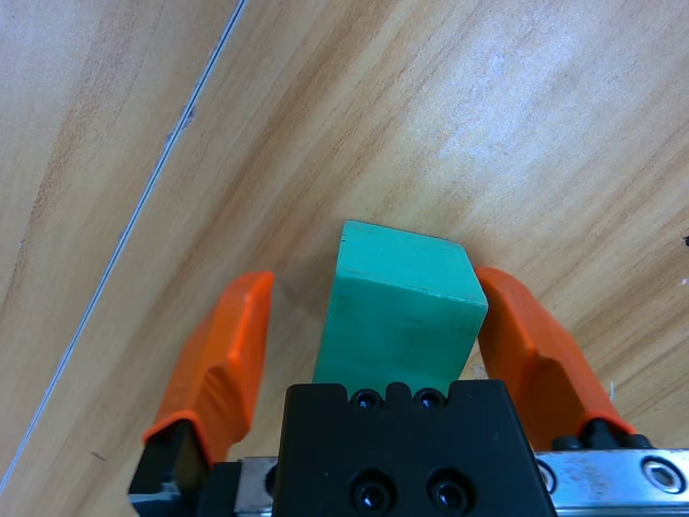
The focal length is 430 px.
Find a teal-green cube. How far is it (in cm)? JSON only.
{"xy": [407, 307], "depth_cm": 10.9}
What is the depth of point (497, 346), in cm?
11.6
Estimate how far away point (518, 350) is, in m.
0.104
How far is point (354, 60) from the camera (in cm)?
12.1
